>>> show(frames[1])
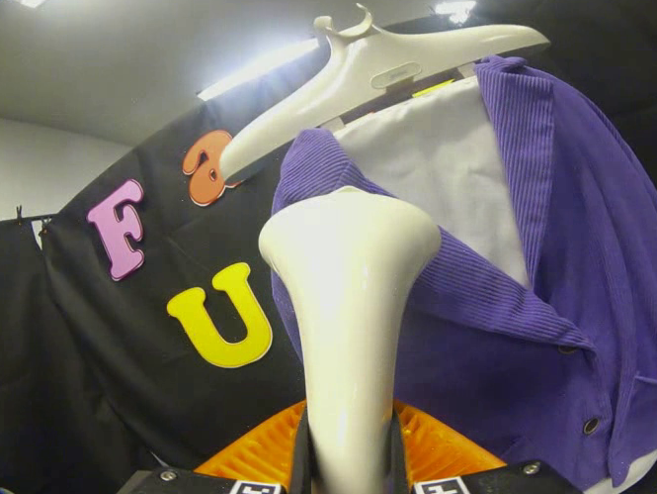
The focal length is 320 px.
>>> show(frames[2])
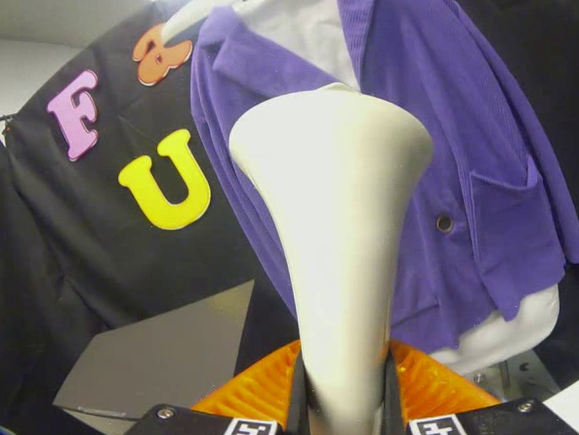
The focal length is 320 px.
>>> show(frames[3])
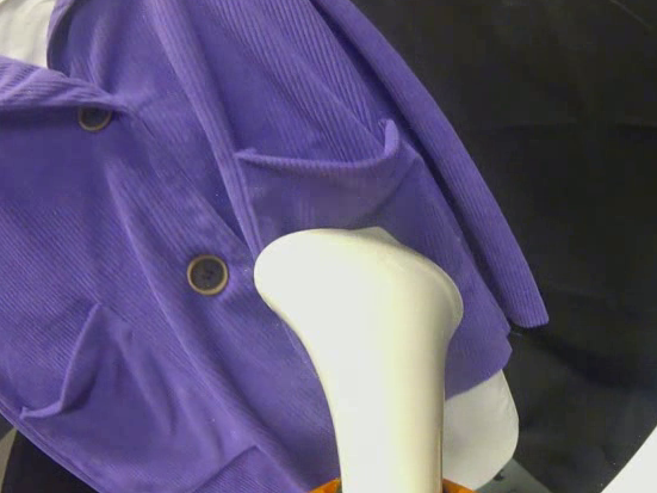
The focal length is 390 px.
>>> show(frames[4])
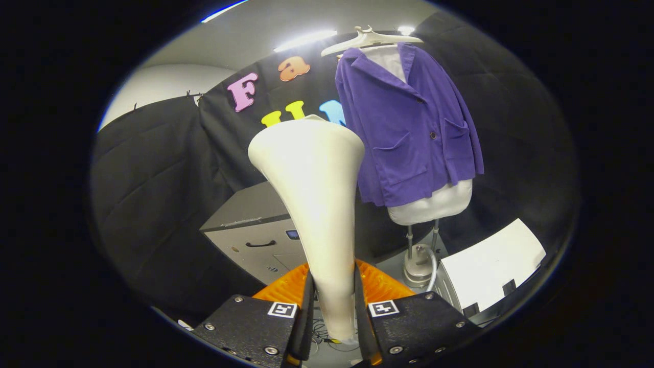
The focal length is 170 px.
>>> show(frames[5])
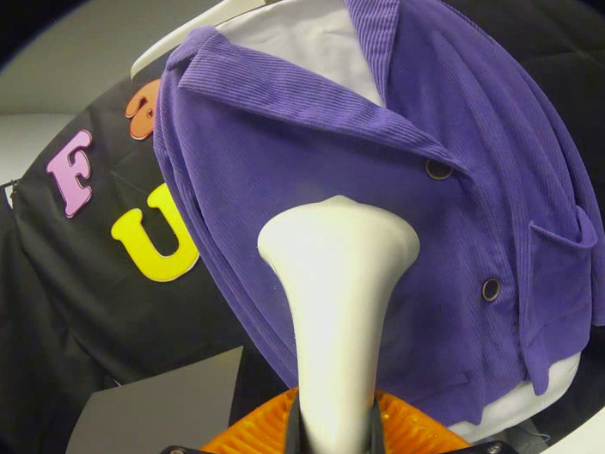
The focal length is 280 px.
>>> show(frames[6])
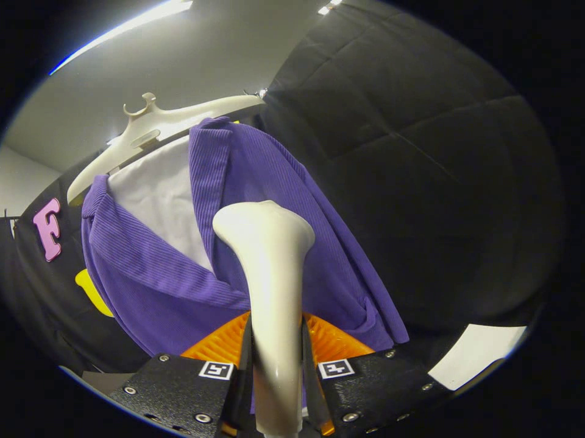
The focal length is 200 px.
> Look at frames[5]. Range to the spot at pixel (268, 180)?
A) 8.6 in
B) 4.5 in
A)
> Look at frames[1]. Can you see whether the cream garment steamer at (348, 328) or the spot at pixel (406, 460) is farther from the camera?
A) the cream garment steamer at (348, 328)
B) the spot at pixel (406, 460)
A)
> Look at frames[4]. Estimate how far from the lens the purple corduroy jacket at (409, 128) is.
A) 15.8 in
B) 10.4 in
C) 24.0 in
A)
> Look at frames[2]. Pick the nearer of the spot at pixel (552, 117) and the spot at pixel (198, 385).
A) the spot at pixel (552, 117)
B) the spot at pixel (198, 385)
B)
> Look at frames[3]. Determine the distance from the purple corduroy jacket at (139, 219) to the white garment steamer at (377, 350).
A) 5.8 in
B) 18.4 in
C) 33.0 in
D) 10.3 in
A)
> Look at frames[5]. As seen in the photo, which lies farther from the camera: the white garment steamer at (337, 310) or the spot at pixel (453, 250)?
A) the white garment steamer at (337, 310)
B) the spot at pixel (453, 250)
B)
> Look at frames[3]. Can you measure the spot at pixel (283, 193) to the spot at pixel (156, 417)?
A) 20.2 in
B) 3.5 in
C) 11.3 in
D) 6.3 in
D)
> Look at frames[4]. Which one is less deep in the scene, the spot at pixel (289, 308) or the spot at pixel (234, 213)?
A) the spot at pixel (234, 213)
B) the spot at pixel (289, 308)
B)
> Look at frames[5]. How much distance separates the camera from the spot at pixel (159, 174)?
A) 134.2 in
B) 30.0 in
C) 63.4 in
B)
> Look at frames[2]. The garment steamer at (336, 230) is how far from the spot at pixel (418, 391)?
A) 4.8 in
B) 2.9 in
B)
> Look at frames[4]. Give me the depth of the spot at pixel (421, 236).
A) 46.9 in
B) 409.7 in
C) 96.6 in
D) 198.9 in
A)
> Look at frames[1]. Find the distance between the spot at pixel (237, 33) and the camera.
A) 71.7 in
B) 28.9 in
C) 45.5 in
A)
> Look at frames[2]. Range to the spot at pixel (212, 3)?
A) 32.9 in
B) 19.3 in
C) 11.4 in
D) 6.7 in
C)
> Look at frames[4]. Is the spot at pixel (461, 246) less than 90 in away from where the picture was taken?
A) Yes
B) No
A)
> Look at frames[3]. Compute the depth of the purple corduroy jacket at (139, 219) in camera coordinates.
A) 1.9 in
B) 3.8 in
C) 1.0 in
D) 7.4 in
D)
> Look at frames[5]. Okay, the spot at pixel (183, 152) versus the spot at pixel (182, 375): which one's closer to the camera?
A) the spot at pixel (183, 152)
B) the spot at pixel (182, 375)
A)
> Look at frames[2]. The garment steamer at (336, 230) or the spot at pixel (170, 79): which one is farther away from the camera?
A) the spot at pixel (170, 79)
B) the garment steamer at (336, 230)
A)
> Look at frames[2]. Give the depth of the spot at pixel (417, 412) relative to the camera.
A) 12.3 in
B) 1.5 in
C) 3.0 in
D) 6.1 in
C)
